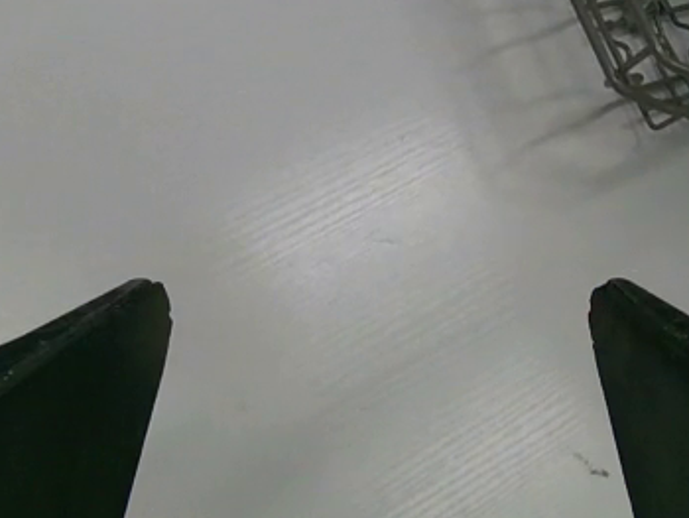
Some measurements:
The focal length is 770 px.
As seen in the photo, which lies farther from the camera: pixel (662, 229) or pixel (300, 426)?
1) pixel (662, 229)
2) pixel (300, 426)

1

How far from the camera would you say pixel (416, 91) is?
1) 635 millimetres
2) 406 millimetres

2

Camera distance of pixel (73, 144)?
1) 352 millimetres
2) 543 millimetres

1

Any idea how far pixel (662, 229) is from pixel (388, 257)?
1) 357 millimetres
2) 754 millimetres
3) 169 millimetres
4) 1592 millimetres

3

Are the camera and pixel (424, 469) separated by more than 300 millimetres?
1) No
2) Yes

2

